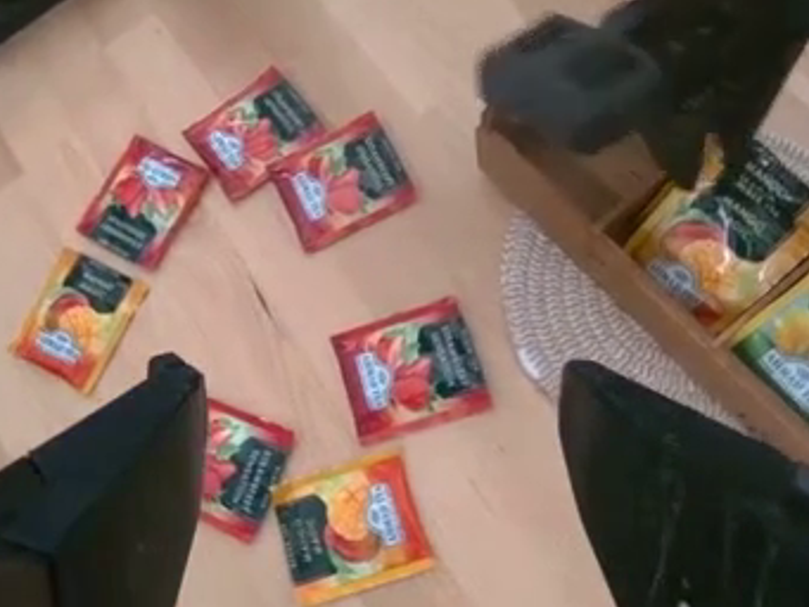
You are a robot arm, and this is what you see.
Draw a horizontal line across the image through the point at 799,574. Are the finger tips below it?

no

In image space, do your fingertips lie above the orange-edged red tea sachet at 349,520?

yes

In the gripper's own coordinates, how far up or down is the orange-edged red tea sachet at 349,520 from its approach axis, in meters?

down 0.22

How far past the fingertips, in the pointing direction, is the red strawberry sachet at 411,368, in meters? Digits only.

0.29

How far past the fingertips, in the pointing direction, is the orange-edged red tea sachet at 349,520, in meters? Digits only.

0.25

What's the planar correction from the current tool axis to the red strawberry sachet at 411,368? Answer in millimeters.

right 40, then down 147

